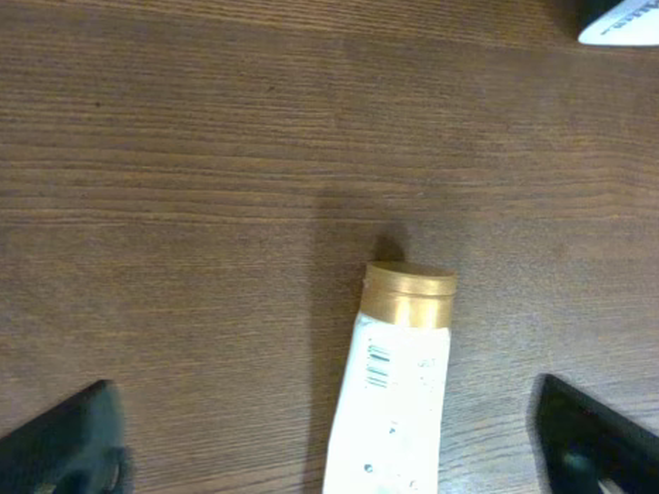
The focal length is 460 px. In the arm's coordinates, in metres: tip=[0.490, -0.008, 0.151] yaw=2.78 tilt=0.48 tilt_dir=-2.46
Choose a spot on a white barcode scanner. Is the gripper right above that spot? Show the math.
White barcode scanner: pixel (639, 14)
Where the gripper would land: (254, 288)
Error right in the picture: about 0.211 m
Error up in the picture: about 0.155 m
Picture right, in the arm's axes = (cos(yaw), sin(yaw)) = (cos(2.78), sin(2.78)) = (-0.935, 0.354)
Picture up, in the arm's axes = (-sin(yaw), cos(yaw)) = (-0.354, -0.935)
Move = error right * picture right + error up * picture up = 0.211 * (-0.935, 0.354) + 0.155 * (-0.354, -0.935) = (-0.252, -0.070) m
Target = tip + move = (0.490, -0.008) + (-0.252, -0.070) = (0.238, -0.078) m
Length of the move = sqrt((-0.252)^2 + (-0.070)^2) = 0.262 m
Lined up (within 0.02 m)? 0.262 >= 0.02, so no
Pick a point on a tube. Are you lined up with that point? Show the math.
Tube: pixel (385, 431)
Where the gripper would land: (254, 288)
Error right in the picture: about 0.065 m
Error up in the picture: about -0.072 m
Picture right, in the arm's axes = (cos(yaw), sin(yaw)) = (cos(2.78), sin(2.78)) = (-0.935, 0.354)
Picture up, in the arm's axes = (-sin(yaw), cos(yaw)) = (-0.354, -0.935)
Move = error right * picture right + error up * picture up = 0.065 * (-0.935, 0.354) + (-0.072) * (-0.354, -0.935) = (-0.035, 0.090) m
Target = tip + move = (0.490, -0.008) + (-0.035, 0.090) = (0.455, 0.082) m
Length of the move = sqrt((-0.035)^2 + 0.090^2) = 0.097 m
Lined up (within 0.02 m)? 0.097 >= 0.02, so no
